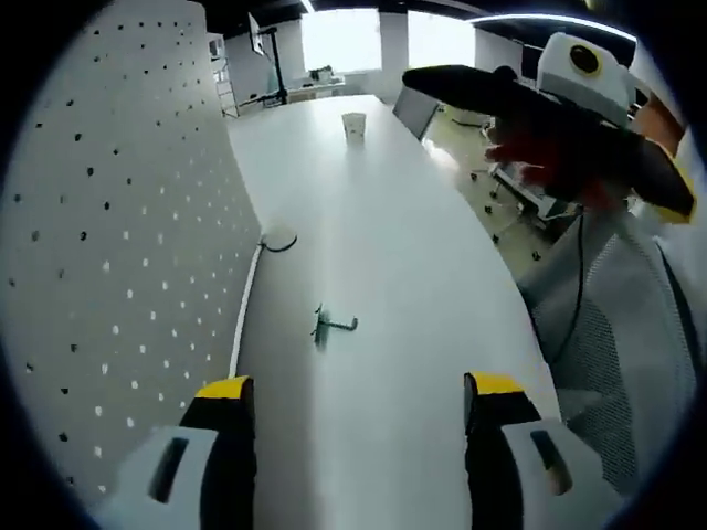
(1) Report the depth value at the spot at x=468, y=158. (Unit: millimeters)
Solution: Maybe 2182 millimeters.
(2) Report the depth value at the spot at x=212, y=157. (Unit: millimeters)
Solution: Maybe 194 millimeters.
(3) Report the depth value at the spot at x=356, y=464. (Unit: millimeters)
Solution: Maybe 154 millimeters.
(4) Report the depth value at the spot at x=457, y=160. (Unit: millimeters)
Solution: Maybe 2144 millimeters.
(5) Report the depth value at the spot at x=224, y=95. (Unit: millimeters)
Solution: Maybe 2777 millimeters.
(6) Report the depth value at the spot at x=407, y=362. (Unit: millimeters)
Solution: Maybe 216 millimeters.
